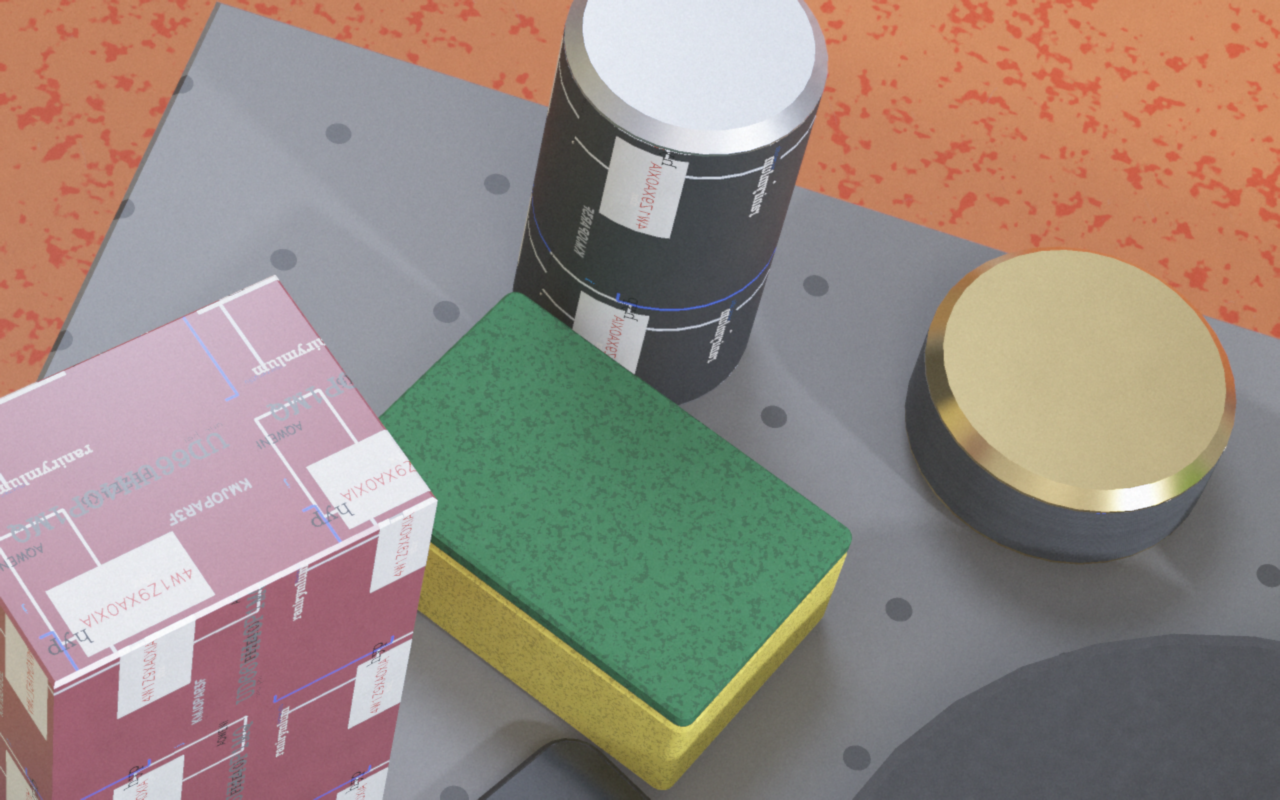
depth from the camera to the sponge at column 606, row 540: 34.9 inches.
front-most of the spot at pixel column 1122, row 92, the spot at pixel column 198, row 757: The spot at pixel column 198, row 757.
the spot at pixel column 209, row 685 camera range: 29.6 inches.
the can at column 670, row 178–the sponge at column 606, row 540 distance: 3.6 inches.
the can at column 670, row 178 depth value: 34.1 inches.
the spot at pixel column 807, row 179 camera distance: 70.4 inches.
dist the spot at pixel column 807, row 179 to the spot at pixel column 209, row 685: 41.9 inches.
